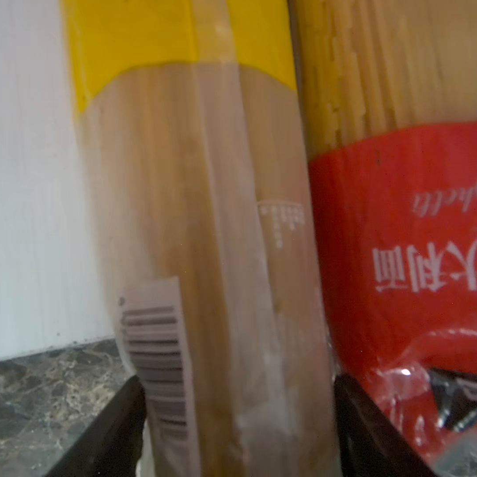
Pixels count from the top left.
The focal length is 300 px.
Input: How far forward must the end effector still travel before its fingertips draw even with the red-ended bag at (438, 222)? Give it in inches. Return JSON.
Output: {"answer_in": 0.3}
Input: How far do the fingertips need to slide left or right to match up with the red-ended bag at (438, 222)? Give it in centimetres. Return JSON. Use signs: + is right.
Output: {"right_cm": 5.4}
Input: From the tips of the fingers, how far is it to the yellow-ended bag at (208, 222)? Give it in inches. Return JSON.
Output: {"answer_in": 2.2}
